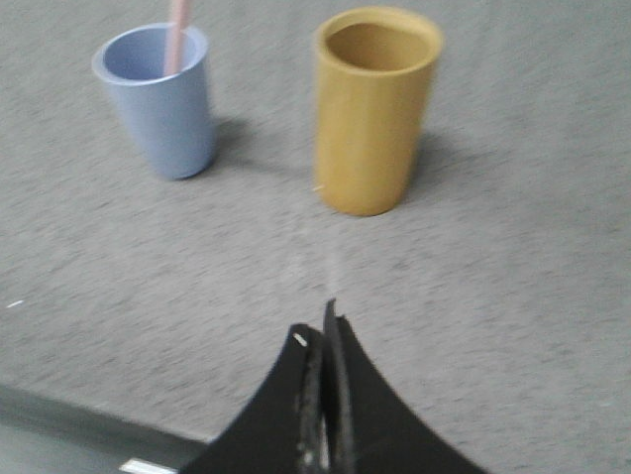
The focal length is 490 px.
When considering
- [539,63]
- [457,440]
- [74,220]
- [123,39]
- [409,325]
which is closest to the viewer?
[457,440]

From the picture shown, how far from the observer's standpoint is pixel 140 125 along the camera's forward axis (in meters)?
0.368

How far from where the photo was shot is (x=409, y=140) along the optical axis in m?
0.348

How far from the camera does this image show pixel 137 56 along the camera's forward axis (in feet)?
1.273

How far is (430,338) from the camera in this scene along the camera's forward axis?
0.328 metres

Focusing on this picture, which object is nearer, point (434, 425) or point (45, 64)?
point (434, 425)

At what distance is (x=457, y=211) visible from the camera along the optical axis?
39.7cm

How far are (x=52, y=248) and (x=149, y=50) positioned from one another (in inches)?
6.87

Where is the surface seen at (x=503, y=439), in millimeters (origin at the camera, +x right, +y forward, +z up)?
(108, 288, -117)

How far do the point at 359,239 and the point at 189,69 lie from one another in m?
0.176

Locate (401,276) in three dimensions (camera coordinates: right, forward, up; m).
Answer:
(0.063, 0.359, -0.029)

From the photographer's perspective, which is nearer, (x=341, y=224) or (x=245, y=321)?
(x=245, y=321)

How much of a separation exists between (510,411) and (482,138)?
25.1 cm

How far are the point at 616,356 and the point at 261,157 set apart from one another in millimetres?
310

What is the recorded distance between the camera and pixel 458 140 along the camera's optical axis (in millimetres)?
450

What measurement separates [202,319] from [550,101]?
39.0 cm

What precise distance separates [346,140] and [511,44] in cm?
32.4

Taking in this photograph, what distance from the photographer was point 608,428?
0.290 meters

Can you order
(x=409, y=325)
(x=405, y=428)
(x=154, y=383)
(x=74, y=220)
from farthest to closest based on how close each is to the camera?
(x=74, y=220) → (x=409, y=325) → (x=154, y=383) → (x=405, y=428)

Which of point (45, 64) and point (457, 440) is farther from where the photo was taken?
point (45, 64)

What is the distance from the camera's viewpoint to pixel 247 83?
513 millimetres

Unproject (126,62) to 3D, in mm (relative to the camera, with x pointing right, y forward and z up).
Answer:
(-149, 383, 137)

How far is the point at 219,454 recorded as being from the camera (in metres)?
0.066
